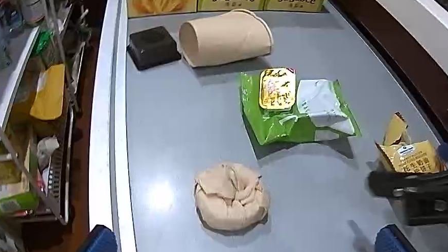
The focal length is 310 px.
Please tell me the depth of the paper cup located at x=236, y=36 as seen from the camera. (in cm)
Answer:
approx. 32.2 centimeters
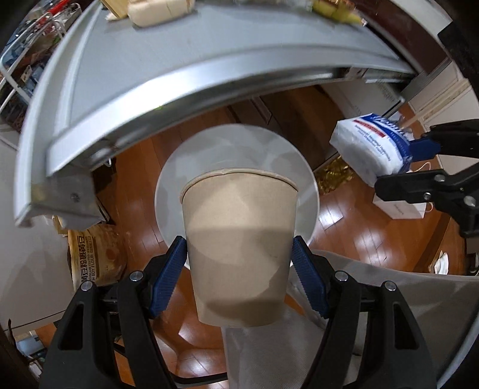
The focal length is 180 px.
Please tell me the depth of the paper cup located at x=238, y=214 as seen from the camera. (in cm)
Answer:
approx. 9.2 centimeters
